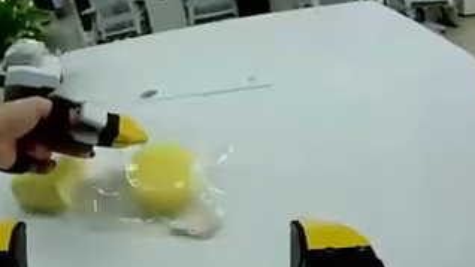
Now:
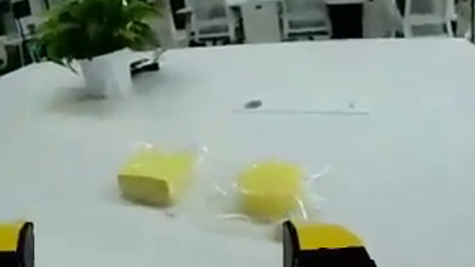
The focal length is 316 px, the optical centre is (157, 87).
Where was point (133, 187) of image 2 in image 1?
[27, 196]
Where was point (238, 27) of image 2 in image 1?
[143, 20]
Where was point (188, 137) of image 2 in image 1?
hidden
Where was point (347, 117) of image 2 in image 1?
[247, 92]
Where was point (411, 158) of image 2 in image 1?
[322, 125]
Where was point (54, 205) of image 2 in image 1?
out of view
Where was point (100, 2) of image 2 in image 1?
out of view
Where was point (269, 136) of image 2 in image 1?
[165, 124]
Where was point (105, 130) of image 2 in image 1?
hidden
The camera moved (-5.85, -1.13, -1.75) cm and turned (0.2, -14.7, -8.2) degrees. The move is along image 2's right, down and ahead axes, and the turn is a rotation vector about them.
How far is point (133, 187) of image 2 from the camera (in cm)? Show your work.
In image 1: (27, 196)
Lens distortion: too large to triangulate
Estimated depth ≈ 42.8 cm
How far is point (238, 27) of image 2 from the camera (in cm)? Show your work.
In image 1: (143, 20)
Lens distortion: small
With the camera's turn undone = (143, 20) rotated by (-0.2, 14.7, 8.2) degrees = (235, 24)
Shift in x = 235 − 238 = -3 px, too small to triangulate
Estimated depth ≈ 330.6 cm
